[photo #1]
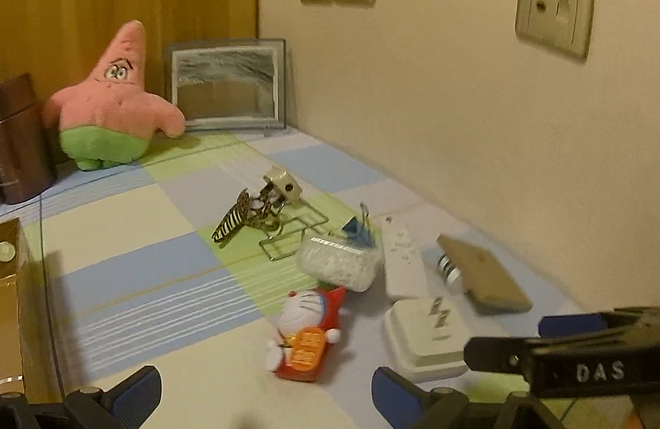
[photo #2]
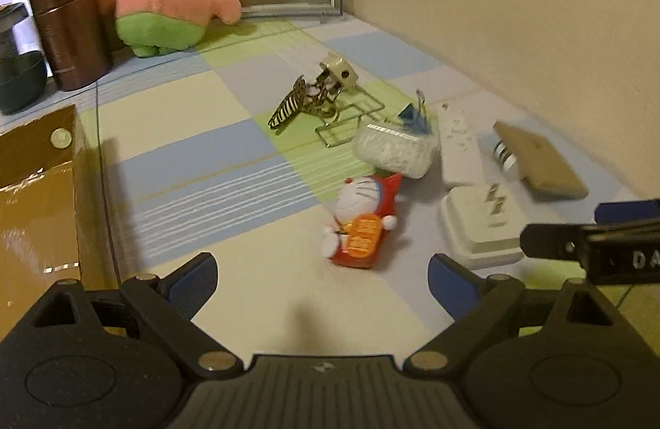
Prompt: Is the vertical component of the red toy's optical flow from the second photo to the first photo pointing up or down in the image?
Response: down

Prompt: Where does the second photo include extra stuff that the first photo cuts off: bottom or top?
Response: bottom

